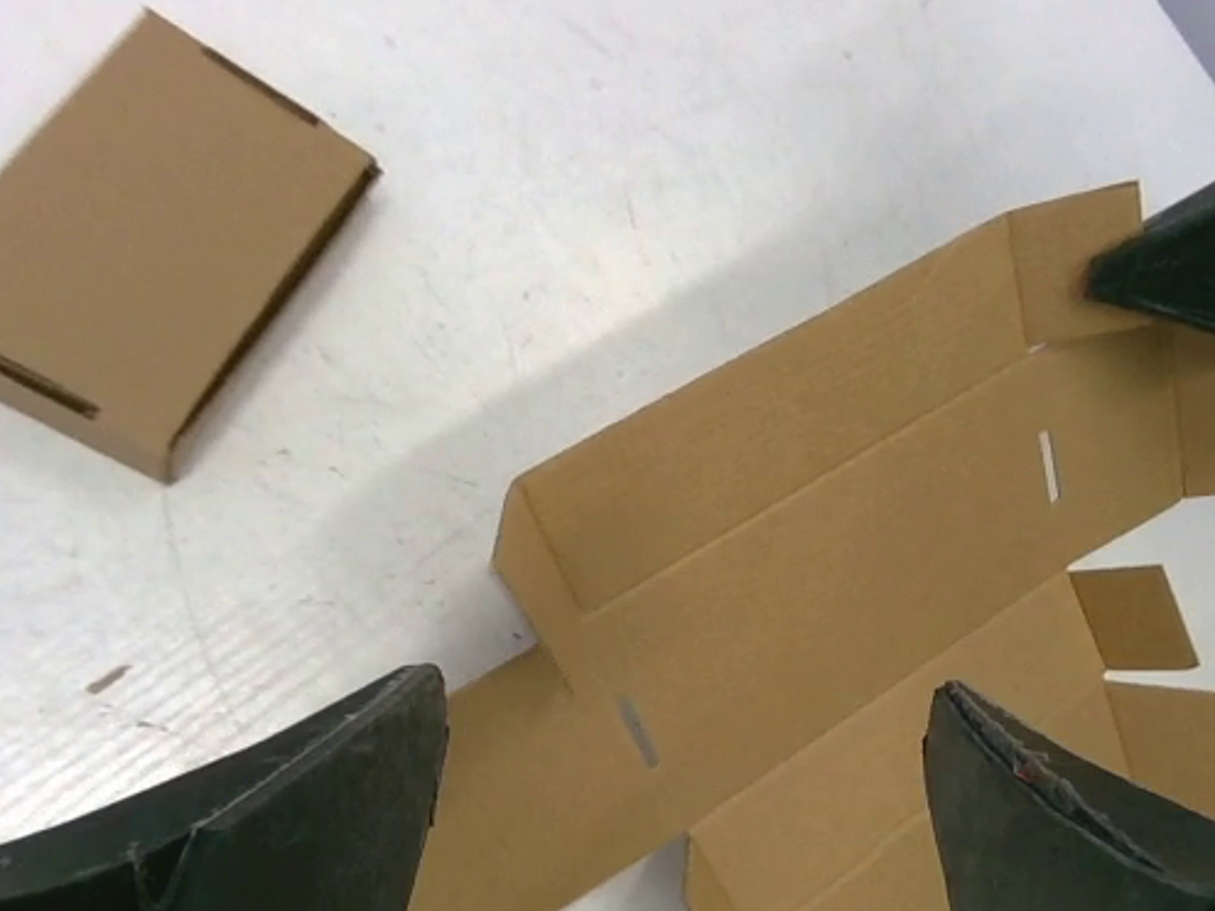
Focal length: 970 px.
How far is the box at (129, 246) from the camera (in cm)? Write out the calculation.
True size ≈ 13.3 cm
Edges: (19, 409), (247, 74)
Size in the image = √((247 - 19)² + (409 - 74)²) = 405 px
Depth = focal length · true size / size in the image = 970 · 13.3 / 405 = 31.9 cm
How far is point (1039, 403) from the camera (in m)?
0.332
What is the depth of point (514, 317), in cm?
37.4
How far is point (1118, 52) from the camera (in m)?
0.592
